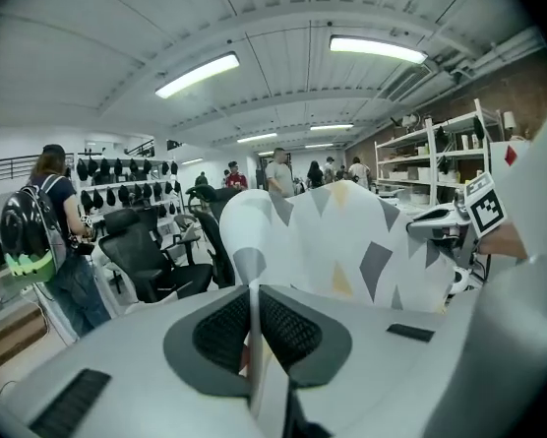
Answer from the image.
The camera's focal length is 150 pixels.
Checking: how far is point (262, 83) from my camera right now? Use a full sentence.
The picture puts point (262, 83) at a depth of 2.03 m.
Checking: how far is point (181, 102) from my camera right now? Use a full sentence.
The picture puts point (181, 102) at a depth of 2.06 m.
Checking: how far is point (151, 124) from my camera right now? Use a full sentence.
The picture puts point (151, 124) at a depth of 2.38 m.
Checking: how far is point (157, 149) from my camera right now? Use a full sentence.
The picture puts point (157, 149) at a depth of 2.70 m.
